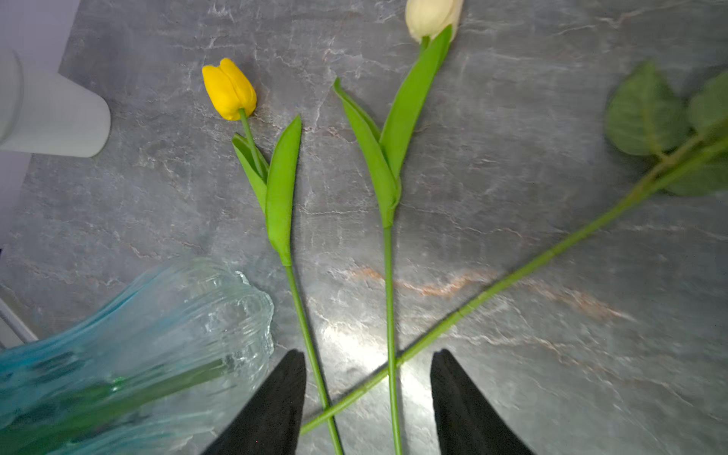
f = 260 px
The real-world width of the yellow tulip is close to 3.2 cm.
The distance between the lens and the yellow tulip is 20.0 cm.
